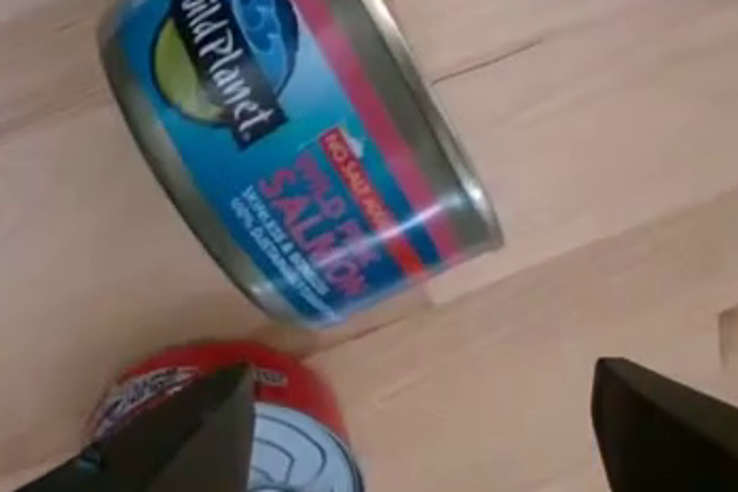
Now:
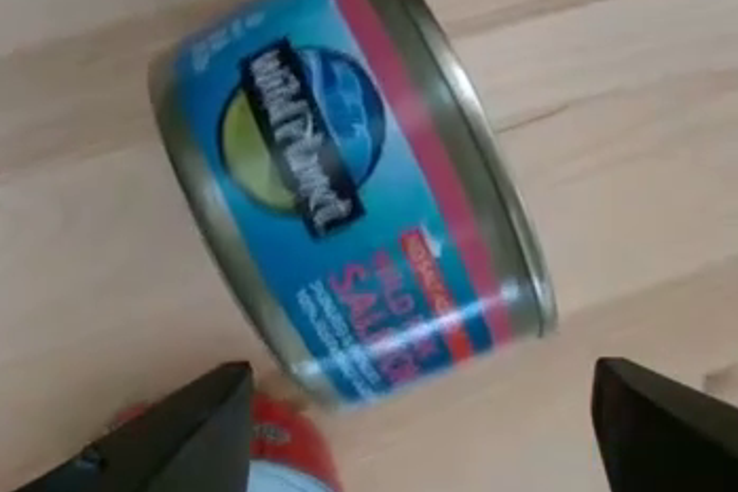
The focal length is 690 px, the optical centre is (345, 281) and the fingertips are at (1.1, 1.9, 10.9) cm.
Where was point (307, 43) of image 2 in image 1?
out of view
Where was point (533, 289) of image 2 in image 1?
[467, 195]
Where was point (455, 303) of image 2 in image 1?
[384, 204]
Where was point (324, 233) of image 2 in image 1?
[250, 140]
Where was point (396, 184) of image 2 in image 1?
[313, 90]
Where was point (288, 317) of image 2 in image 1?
[228, 229]
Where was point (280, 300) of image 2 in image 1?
[217, 212]
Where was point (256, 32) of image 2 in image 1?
out of view
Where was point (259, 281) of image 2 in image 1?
[197, 196]
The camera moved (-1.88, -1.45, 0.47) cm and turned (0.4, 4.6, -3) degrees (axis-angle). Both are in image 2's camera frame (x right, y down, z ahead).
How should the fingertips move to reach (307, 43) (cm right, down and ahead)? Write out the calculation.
Match in image 1: out of view, so can't triangulate
Estimated depth ≈ 10.0 cm
Right of the camera = (x - centre x) × depth / focal length = (307 - 345) × 10.0 / 690 = -0.6 cm
Down from the camera = (y - centre y) × depth / focal length = (43 - 281) × 10.0 / 690 = -3.4 cm
From the fingertips = (right, down, depth) - fingertips = (-0.6, -3.4, 10.0) - (1.1, 1.9, 10.9) = (-1.7, -5.3, -0.9) cm
Between the fingers? no
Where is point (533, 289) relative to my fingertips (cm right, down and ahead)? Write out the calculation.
Match in image 1: (467, 195)
Lens distortion: small
Without the rotation = (467, 195) rotated by (-0.4, -4.6, 3) degrees = (415, 206)
Disparity in x = 415 - 533 = -118 px
Pixels from centre = 415 - 345 = 70 px
Depth = (focal length × move right - pixels from centre × move ahead) / disparity = (690 × (-1.88) - 70 × 0.47) / (-118) = (-1297.2 - 32.9) / (-118) = -1330.1 / (-118) = 11.3 cm
Right of the camera = (x - centre x) × depth / focal length = (533 - 345) × 11.3 / 690 = 3.1 cm
Down from the camera = (y - centre y) × depth / focal length = (289 - 281) × 11.3 / 690 = 0.1 cm
From the fingertips = (right, down, depth) - fingertips = (3.1, 0.1, 11.3) - (1.1, 1.9, 10.9) = (2.0, -1.8, 0.4) cm
Between the fingers? maybe
